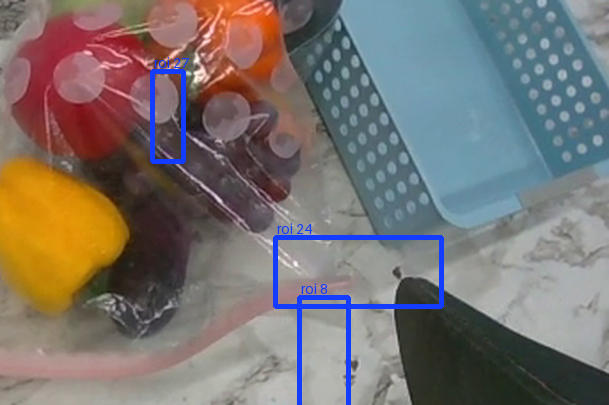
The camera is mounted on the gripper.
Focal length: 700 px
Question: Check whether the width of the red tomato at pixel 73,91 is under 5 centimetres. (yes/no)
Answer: No.

